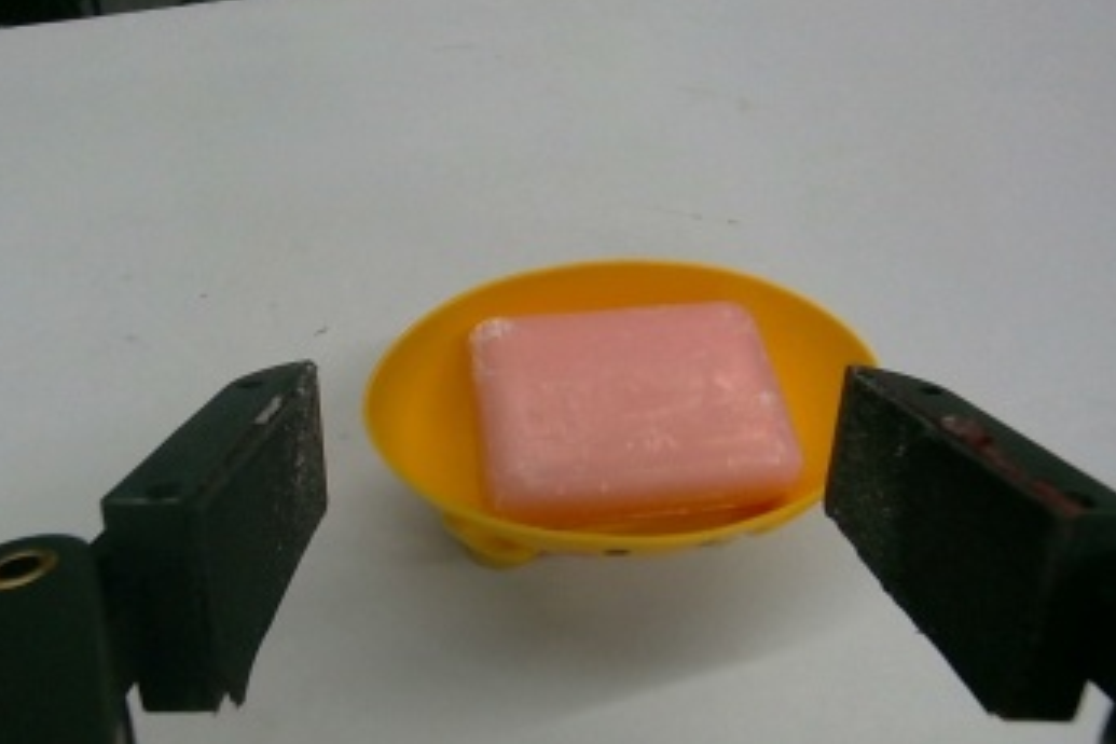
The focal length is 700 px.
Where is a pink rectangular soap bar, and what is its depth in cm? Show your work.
Pixel: (635, 415)
Edges: (485, 427), (781, 397)
Apparent size = √((781 - 485)² + (427 - 397)²) = 298 px
Real size ≈ 7.2 cm
Distance = focal length · real size / apparent size = 700 · 7.2 / 298 = 16.9 cm
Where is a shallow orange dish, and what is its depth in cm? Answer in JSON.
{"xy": [418, 396], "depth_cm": 17.9}
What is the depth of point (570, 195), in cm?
27.4
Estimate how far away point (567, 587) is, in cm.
20.0
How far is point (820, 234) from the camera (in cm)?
27.3
